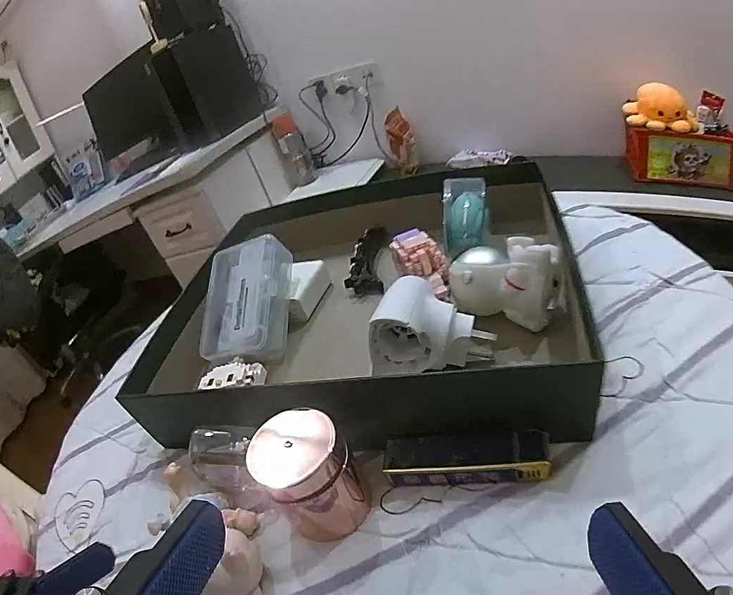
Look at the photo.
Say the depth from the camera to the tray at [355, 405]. 19.5 cm
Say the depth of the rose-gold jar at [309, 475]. 16.4 cm
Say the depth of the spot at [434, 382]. 17.6 cm
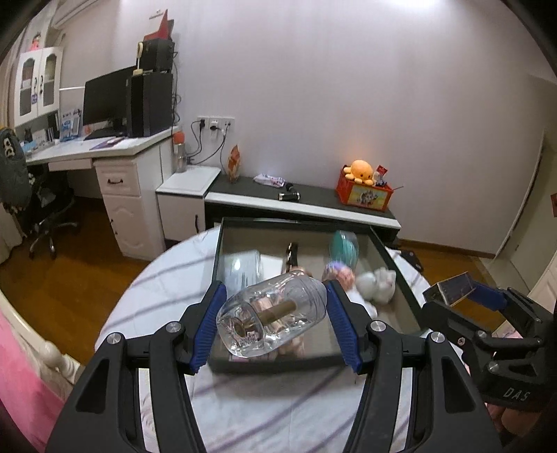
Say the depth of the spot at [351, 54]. 90.5 cm
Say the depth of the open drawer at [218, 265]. 27.1 cm
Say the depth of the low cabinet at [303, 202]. 120.2 cm
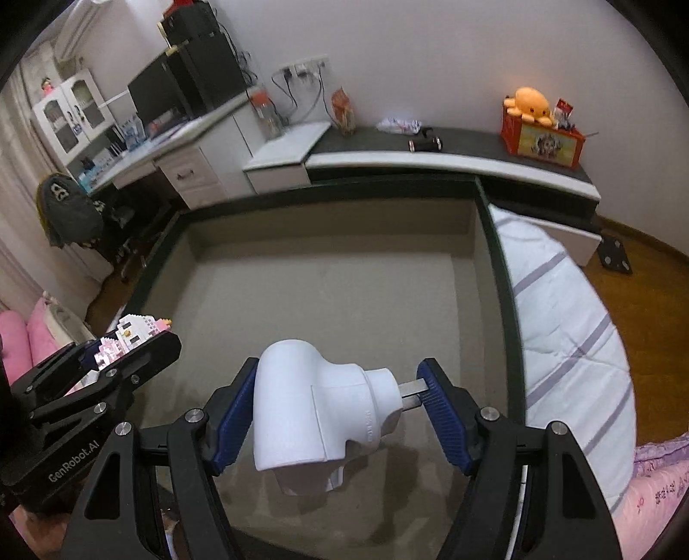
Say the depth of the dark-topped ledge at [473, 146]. 80.8 cm
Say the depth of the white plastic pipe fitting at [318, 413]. 7.3 cm
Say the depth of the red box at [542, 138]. 62.3 cm
